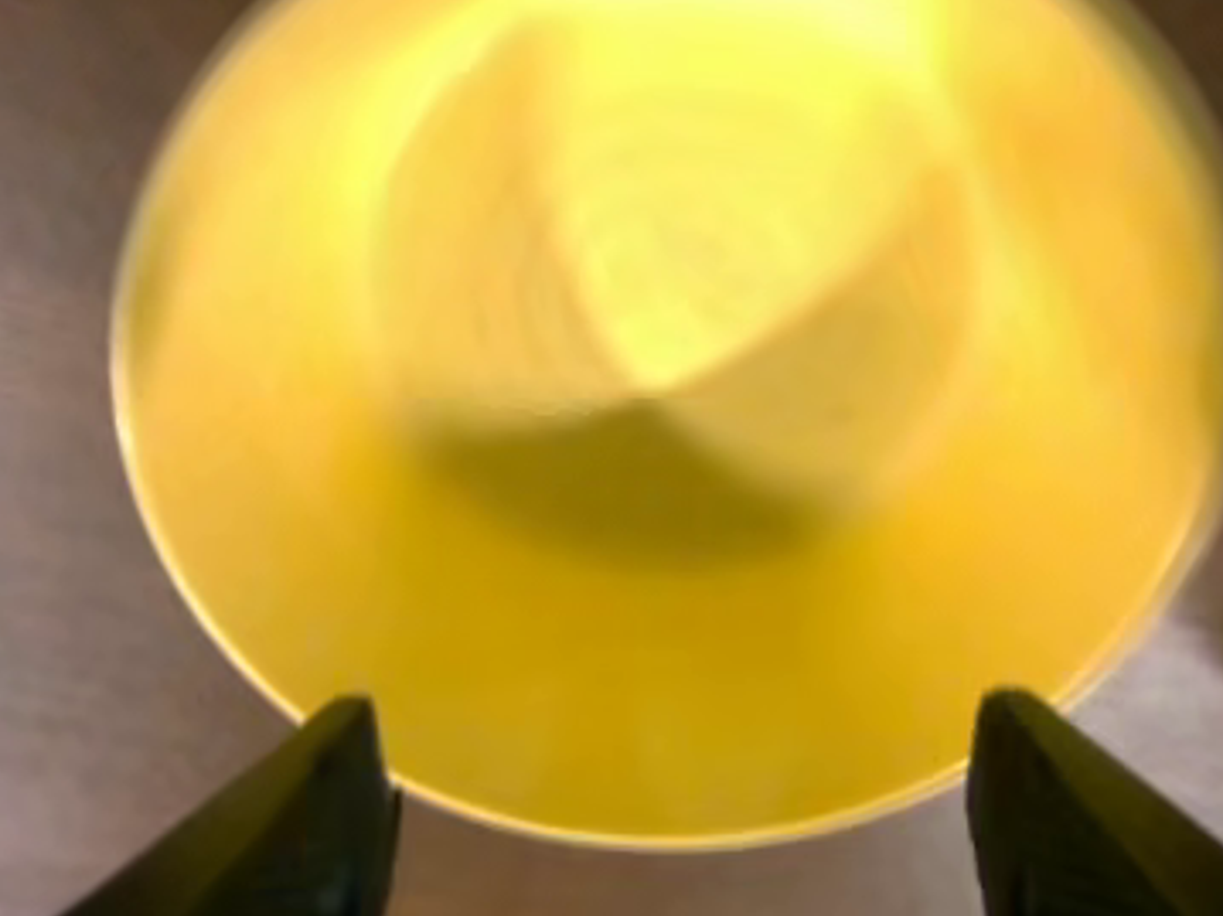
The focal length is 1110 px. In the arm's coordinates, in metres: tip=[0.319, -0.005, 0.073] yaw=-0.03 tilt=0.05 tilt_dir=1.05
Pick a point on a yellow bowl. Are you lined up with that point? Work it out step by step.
Yellow bowl: at (683, 311)
Going straight down, the gripper lands at: (676, 372)
Error right in the picture ≈ 0.001 m
Error up in the picture ≈ 0.010 m
Picture right, in the arm's axes = (cos(yaw), sin(yaw)) = (cos(-0.03), sin(-0.03)) = (1.000, -0.030)
Picture up, in the arm's axes = (-sin(yaw), cos(yaw)) = (0.030, 1.000)
Move = error right × picture right + error up × picture up = 0.001 × (1.000, -0.030) + 0.010 × (0.030, 1.000) = (0.001, 0.010) m
Goal = tip + move = (0.319, -0.005) + (0.001, 0.010) = (0.320, 0.005) m
Length of the move = √(0.001² + 0.010²) = 0.010 m
Lined up (within 0.02 m)? 0.010 < 0.02, so yes
